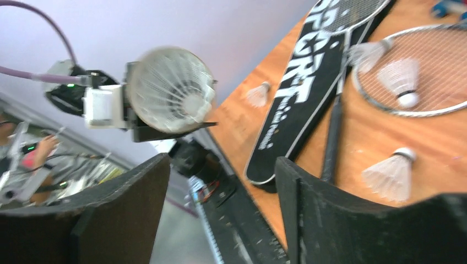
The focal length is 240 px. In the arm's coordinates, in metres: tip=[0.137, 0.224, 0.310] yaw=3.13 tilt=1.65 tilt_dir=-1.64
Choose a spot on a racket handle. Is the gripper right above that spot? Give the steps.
Racket handle: pixel (331, 151)
Spot straight below the gripper: below the image
Gap right in the image ≈ 0.015 m
Gap up in the image ≈ 0.184 m
Image right, in the arm's axes = (cos(yaw), sin(yaw)) = (cos(3.13), sin(3.13)) = (-1.000, 0.012)
Image up, in the arm's axes = (-sin(yaw), cos(yaw)) = (-0.012, -1.000)
Move = gap right × image right + gap up × image up = 0.015 × (-1.000, 0.012) + 0.184 × (-0.012, -1.000) = (-0.017, -0.184) m
Target = tip + move = (0.137, 0.224) + (-0.017, -0.184) = (0.120, 0.040) m
Distance to move = √((-0.017)² + (-0.184)²) = 0.185 m
Lined up (within 0.02 m)? 0.185 ≥ 0.02, so no
